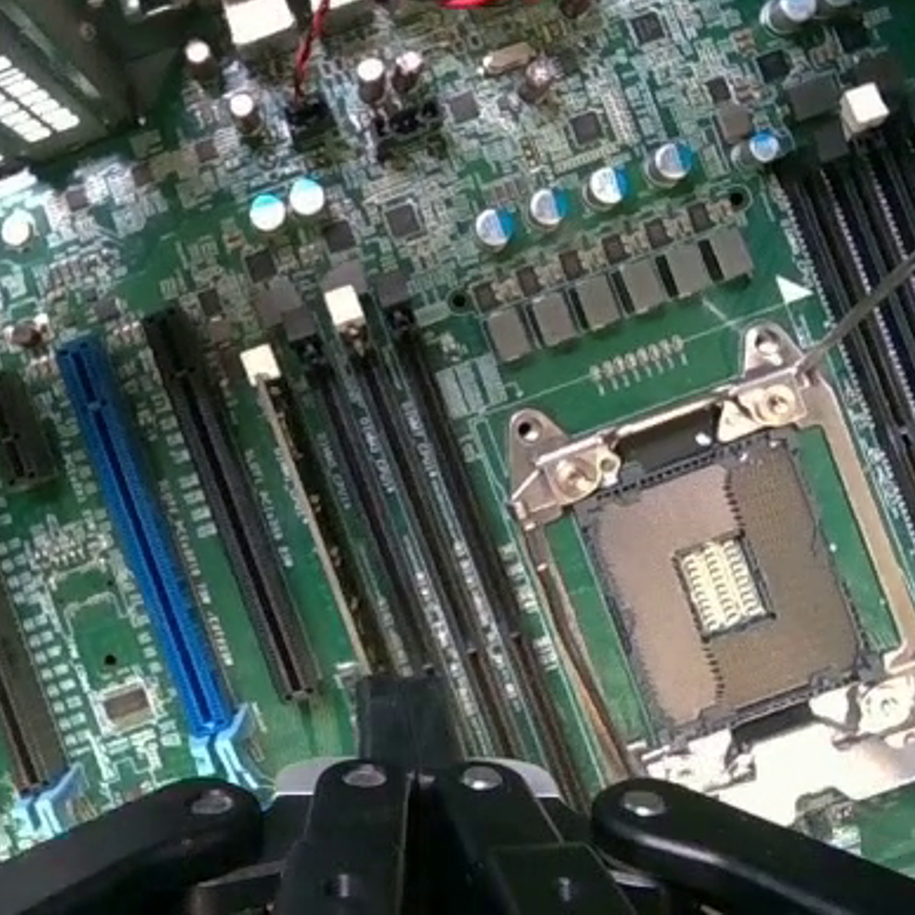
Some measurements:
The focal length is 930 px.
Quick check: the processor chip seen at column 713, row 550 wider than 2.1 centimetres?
Yes.

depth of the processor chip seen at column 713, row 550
About 0.206 metres.

